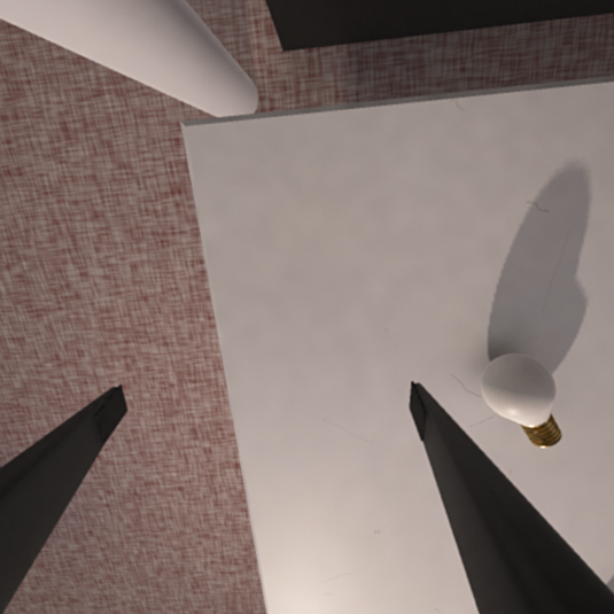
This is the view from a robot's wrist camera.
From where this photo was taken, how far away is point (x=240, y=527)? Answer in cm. about 112.0 centimeters
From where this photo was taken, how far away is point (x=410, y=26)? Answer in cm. about 65.2 centimeters
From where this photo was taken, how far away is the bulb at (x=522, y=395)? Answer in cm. about 13.8 centimeters
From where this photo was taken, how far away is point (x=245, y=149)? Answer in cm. about 13.7 centimeters
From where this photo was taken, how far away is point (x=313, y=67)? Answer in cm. about 72.7 centimeters
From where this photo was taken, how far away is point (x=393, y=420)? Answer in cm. about 17.2 centimeters
